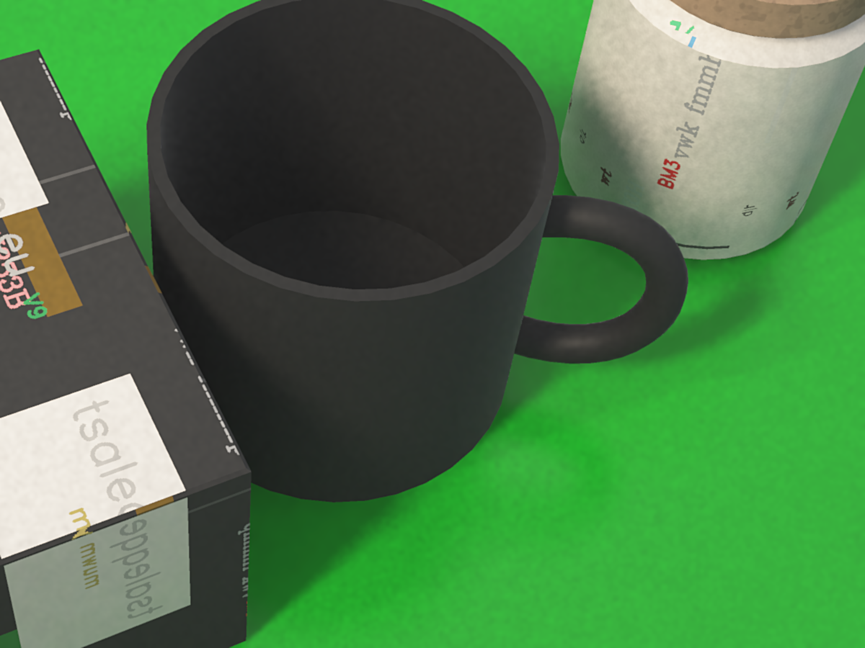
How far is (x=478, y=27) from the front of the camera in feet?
1.359

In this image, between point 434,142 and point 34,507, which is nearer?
point 34,507

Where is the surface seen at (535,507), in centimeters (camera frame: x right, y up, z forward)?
(2.6, -4.6, 43.9)

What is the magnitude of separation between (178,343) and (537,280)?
14.4cm

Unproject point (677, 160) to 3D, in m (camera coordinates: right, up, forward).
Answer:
(0.063, 0.042, 0.452)

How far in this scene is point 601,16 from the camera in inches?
17.61

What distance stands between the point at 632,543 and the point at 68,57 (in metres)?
0.216

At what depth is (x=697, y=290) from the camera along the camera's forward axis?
1.586 feet

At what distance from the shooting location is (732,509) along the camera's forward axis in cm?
44.4

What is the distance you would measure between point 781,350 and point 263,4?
168 mm

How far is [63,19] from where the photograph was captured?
0.518 meters

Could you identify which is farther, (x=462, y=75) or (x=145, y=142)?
(x=145, y=142)

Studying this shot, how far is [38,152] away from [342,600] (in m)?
0.126

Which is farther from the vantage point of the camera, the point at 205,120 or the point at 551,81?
the point at 551,81

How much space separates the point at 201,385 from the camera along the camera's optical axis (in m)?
0.356

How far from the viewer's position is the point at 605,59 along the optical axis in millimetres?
450

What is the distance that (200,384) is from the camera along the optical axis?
0.356 meters
